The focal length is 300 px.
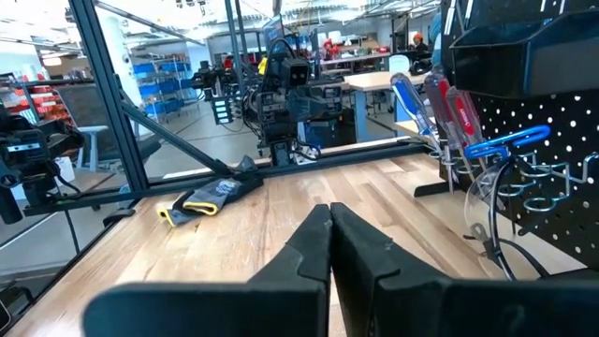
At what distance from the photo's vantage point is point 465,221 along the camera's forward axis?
17.33 inches

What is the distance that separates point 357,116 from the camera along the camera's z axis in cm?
299.2

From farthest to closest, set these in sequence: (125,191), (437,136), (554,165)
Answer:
(125,191) → (437,136) → (554,165)

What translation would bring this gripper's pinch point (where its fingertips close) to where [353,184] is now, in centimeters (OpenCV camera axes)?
(10.1, 1.9, 50.6)

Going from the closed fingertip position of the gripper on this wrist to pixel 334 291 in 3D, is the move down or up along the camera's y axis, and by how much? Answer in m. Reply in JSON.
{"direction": "down", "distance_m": 0.123}

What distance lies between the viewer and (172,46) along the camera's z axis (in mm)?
4276

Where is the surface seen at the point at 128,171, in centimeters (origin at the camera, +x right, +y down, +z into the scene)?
(-41.1, 1.4, 73.4)

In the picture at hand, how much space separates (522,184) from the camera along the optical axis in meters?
0.351

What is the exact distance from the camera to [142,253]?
0.468 meters

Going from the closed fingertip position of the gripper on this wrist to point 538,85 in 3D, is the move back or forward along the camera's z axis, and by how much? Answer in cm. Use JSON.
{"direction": "forward", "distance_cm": 10.9}

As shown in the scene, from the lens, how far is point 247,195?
2.088 ft

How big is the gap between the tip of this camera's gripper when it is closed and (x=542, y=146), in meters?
0.338

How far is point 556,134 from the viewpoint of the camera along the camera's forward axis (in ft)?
1.018

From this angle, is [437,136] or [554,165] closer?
[554,165]

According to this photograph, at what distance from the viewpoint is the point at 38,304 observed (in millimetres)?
383

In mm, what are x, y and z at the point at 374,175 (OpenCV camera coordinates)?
(164, 20, 649)

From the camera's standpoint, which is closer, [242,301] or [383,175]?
[242,301]

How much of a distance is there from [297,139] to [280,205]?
22.8cm

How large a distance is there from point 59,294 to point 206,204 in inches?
9.72

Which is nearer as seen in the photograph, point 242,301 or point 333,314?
point 242,301

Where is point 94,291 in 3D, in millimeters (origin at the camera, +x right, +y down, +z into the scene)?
(-267, 164, 394)

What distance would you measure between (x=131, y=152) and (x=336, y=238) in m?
0.757

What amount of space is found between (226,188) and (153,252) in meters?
0.204

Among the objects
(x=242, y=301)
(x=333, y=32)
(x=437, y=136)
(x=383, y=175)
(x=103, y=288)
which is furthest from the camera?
(x=333, y=32)

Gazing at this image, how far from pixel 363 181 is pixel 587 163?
374 millimetres

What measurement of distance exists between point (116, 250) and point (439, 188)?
552mm

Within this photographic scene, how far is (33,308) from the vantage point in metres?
0.379
